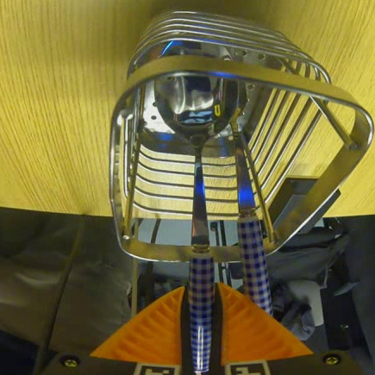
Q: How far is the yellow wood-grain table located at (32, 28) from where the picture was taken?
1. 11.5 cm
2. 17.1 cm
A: 1. 11.5 cm
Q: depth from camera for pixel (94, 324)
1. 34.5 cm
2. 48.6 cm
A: 1. 34.5 cm
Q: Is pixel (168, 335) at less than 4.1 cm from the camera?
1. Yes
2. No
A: 2. No
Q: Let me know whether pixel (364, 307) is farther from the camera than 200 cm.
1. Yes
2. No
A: 2. No
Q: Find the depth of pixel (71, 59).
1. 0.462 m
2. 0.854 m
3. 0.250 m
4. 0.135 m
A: 4. 0.135 m
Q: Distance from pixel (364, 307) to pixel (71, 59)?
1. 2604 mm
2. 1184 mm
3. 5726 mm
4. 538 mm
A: 2. 1184 mm
